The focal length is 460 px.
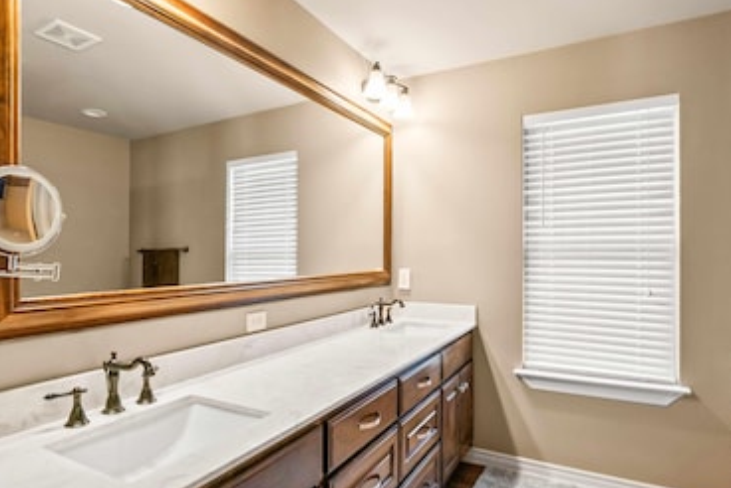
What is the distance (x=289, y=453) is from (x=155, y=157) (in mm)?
1059

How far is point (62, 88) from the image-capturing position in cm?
120

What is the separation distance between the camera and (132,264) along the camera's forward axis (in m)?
1.41

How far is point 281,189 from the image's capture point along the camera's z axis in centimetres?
216

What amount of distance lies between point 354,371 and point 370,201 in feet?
4.53

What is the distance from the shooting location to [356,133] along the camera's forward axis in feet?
9.09

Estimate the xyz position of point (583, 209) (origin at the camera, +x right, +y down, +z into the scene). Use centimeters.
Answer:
(116, -19, 268)

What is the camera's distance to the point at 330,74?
2.44m

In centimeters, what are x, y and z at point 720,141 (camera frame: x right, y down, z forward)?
(167, -50, 242)

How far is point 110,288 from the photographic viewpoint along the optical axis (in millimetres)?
1312

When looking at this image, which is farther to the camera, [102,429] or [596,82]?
[596,82]

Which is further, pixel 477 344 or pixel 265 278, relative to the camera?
pixel 477 344

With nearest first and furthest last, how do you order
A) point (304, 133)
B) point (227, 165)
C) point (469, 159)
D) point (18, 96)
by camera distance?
point (18, 96)
point (227, 165)
point (304, 133)
point (469, 159)

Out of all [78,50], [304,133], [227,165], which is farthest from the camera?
[304,133]

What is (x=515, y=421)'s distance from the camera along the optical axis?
9.25 feet

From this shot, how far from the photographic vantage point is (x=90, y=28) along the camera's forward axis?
4.13ft

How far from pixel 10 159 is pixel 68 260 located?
32 centimetres

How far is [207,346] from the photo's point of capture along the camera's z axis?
1.62 metres

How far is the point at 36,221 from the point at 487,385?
253 cm

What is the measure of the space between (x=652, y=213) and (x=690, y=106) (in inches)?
21.5

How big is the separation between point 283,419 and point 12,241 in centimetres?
80

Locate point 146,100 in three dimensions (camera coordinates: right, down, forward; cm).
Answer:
(-76, -49, 150)

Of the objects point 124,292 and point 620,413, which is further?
point 620,413
